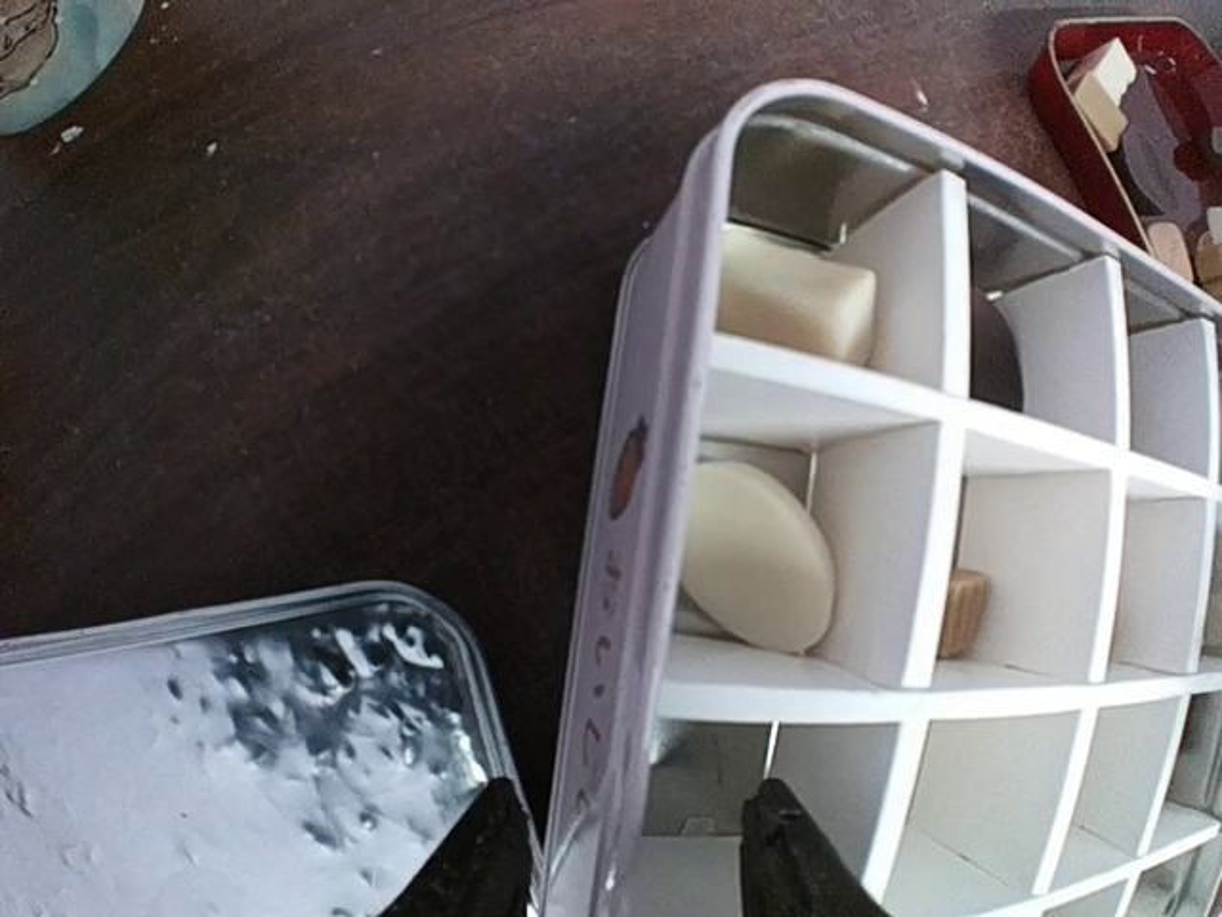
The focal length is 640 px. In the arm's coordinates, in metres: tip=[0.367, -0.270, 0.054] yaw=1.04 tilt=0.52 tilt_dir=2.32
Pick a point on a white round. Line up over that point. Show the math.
White round: at (760, 554)
Going straight down, the gripper lands at: (602, 729)
Error right in the picture ≈ 0.025 m
Error up in the picture ≈ 0.040 m
Picture right, in the arm's axes = (cos(yaw), sin(yaw)) = (cos(1.04), sin(1.04)) = (0.506, 0.862)
Picture up, in the arm's axes = (-sin(yaw), cos(yaw)) = (-0.862, 0.506)
Move = error right × picture right + error up × picture up = 0.025 × (0.506, 0.862) + 0.040 × (-0.862, 0.506) = (-0.022, 0.042) m
Goal = tip + move = (0.367, -0.270) + (-0.022, 0.042) = (0.345, -0.228) m
Length of the move = √((-0.022)² + 0.042²) = 0.047 m
Lined up to begin with (within 0.02 m)? 0.047 ≥ 0.02, so no
